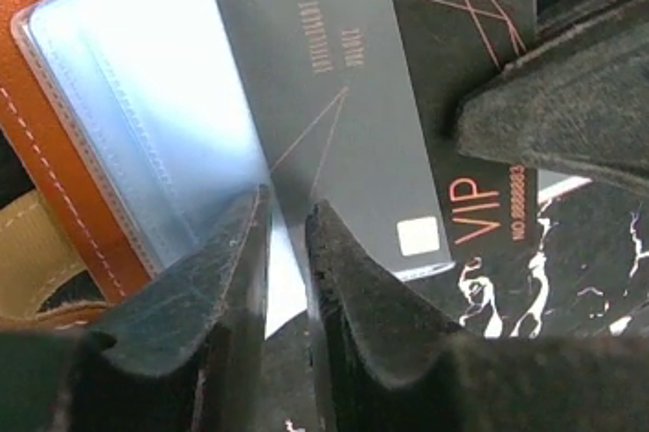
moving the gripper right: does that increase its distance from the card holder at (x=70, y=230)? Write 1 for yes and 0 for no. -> 1
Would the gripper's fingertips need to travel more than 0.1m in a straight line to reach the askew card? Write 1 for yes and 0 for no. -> 0
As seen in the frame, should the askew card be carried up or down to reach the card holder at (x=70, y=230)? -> down
